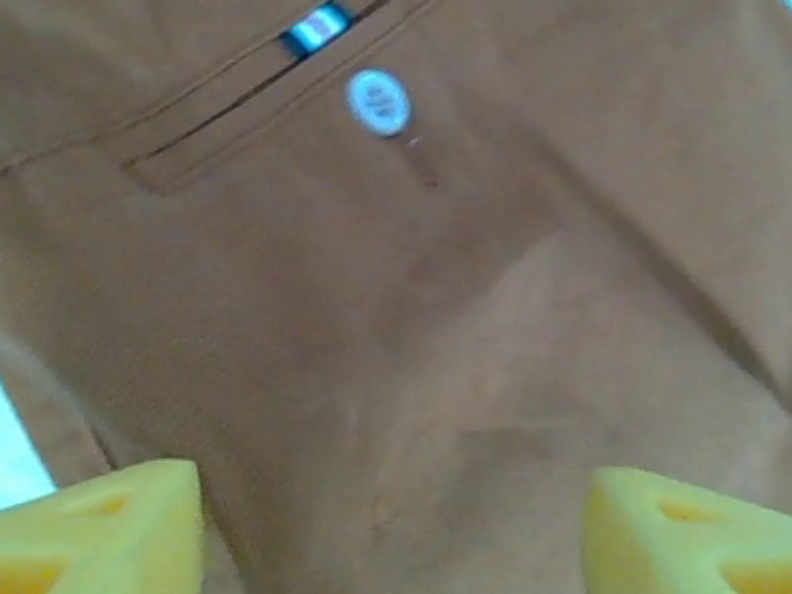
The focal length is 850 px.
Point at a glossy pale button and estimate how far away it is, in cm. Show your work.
Pixel: (382, 102)
Opposite edges: (379, 69), (379, 134)
Span in pixels = 134 − 69 = 65 px
Real span ≈ 1.8 cm
Distance = focal length × real span / span in pixels = 850 × 1.8 / 65 = 23.5 cm
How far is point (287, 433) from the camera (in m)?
0.200
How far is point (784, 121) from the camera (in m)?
0.256
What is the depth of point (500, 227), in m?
0.228
